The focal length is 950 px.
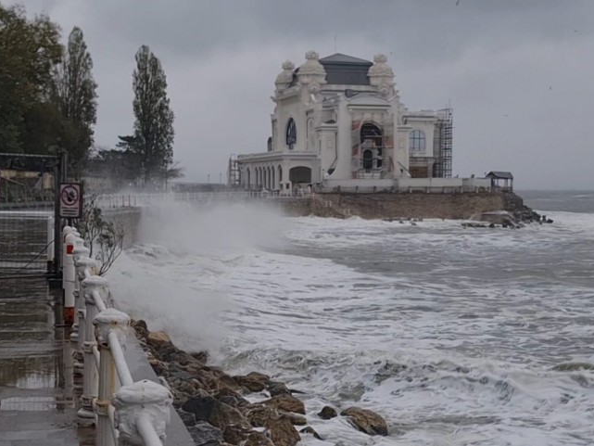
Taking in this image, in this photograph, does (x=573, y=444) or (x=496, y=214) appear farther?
(x=496, y=214)

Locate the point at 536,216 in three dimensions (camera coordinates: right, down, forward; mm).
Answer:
(17628, -479, 69820)

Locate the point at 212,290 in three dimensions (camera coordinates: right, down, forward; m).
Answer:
(-1.82, 1.47, 20.77)

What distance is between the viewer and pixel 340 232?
51.2m

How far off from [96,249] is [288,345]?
5.51 metres

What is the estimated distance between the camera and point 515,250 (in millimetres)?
40178

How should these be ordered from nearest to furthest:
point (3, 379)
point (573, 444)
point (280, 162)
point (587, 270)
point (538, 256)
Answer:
point (3, 379), point (573, 444), point (587, 270), point (538, 256), point (280, 162)

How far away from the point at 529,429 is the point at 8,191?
26.8 meters

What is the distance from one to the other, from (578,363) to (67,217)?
7.08 m

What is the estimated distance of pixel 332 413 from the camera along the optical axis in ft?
34.8

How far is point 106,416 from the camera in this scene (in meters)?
4.87

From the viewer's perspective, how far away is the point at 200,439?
26.3 ft

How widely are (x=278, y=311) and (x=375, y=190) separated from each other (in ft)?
164

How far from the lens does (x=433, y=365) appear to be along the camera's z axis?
12947 mm

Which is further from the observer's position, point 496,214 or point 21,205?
point 496,214

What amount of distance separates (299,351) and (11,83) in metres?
32.9

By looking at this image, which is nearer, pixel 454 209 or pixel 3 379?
pixel 3 379

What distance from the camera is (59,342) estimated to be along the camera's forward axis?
8925 mm

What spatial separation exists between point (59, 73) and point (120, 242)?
42580 millimetres

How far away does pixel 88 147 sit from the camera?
62.6 m

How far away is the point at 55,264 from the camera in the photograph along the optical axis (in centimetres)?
1302

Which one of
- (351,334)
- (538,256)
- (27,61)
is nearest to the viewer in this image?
(351,334)

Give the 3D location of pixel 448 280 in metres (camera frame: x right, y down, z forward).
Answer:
(4.11, 1.56, 25.85)
